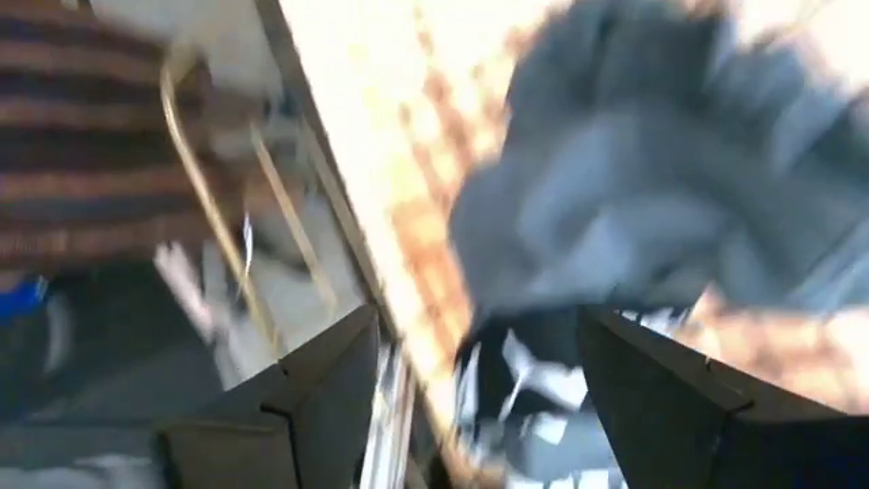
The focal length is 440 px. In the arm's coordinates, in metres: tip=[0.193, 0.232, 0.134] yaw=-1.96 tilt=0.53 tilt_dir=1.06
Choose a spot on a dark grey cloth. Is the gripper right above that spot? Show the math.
Dark grey cloth: at (652, 177)
Spot straight below the gripper: (550, 260)
Offset right in the picture: about 0.029 m
Offset up in the picture: about 0.030 m
Picture right, in the arm's axes = (cos(yaw), sin(yaw)) = (cos(-1.96), sin(-1.96)) = (-0.379, -0.925)
Picture up, in the arm's axes = (-sin(yaw), cos(yaw)) = (0.925, -0.379)
Move = offset right * picture right + offset up * picture up = 0.029 * (-0.379, -0.925) + 0.030 * (0.925, -0.379) = (0.017, -0.038) m
Goal = tip + move = (0.193, 0.232) + (0.017, -0.038) = (0.210, 0.194) m
Length of the move = sqrt(0.017^2 + (-0.038)^2) = 0.042 m
Lined up (within 0.02 m)? 0.042 >= 0.02, so no
